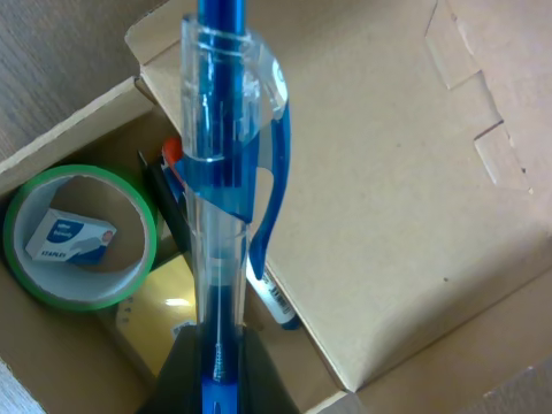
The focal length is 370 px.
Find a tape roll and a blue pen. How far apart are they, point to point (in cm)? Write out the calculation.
Tape roll: pixel (150, 239), depth ≈ 22.2 cm
Blue pen: pixel (223, 173), depth ≈ 7.1 cm
Difference across the image ≈ 5.1 cm
Depth difference = 22.2 − 7.1 = 15.1 cm
Distance = √(difference across the image² + depth difference²) = √(5.1² + 15.1²) = 15.9 cm
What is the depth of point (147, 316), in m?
0.267
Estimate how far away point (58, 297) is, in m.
0.225
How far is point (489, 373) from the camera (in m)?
0.167
